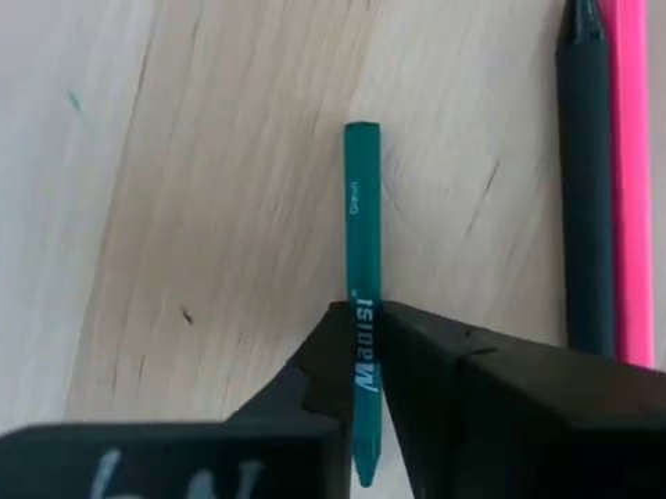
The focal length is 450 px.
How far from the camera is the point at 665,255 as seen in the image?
0.102 meters

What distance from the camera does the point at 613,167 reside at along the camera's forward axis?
9.6cm

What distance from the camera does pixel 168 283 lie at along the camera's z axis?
4.01 inches

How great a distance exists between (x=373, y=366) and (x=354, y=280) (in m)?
0.019

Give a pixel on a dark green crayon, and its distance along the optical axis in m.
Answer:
[358,208], 0.096 m

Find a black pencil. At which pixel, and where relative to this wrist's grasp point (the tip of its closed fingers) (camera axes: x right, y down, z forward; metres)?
[587,167], offset (0.045, -0.036, -0.014)

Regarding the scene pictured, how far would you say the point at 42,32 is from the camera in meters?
0.092

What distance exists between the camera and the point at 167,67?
93 mm

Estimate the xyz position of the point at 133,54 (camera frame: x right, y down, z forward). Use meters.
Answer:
(-0.041, -0.041, 0.093)

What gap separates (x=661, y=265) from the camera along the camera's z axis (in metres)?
0.102

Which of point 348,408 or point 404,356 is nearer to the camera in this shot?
point 348,408

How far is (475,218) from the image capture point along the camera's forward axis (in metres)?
0.100

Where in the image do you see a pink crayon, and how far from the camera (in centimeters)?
(633, 167), 9.5 centimeters

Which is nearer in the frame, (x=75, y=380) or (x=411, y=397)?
(x=411, y=397)

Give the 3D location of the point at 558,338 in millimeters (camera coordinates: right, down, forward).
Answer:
(53, 21, 105)

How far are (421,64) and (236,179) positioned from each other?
1.80 inches

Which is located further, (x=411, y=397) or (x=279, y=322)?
(x=279, y=322)

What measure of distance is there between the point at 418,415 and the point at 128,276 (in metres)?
0.069

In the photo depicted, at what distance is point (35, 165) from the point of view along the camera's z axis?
3.81 inches

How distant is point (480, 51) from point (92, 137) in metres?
0.084
